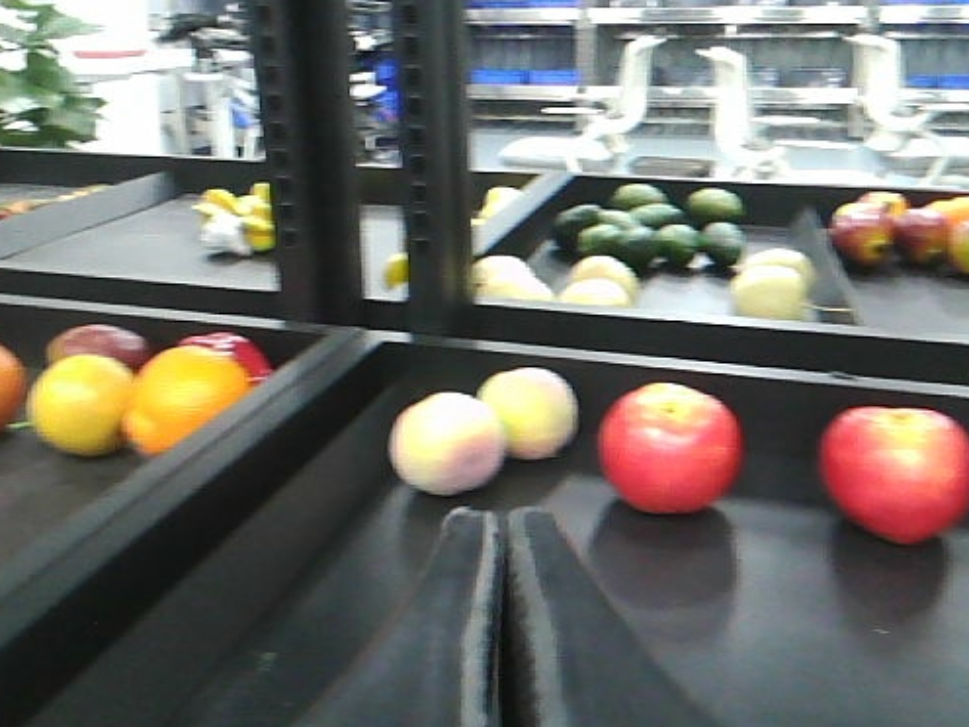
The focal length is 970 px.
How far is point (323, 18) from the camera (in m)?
0.855
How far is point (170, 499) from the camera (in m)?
0.593
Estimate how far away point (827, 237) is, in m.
1.320
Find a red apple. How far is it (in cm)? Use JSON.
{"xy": [901, 468], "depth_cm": 63.9}
